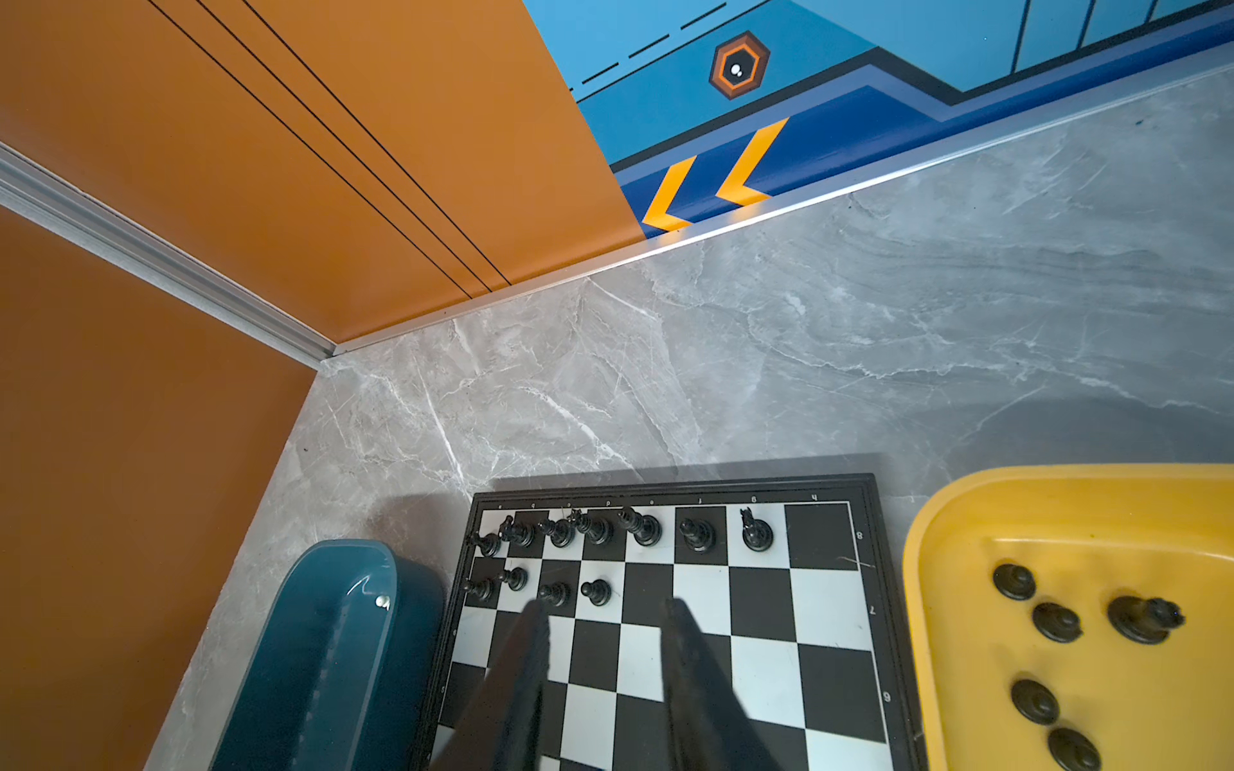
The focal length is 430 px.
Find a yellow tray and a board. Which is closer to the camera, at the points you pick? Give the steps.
Yellow tray: at (1112, 531), depth ≈ 20.2 cm
Board: at (794, 608), depth ≈ 24.3 cm
Compare the depths: 20.2 < 24.3
Closer to the camera: yellow tray
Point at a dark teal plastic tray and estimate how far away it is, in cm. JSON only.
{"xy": [331, 692], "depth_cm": 39.5}
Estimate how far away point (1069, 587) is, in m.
0.205
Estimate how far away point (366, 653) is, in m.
0.396
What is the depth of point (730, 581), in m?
0.264
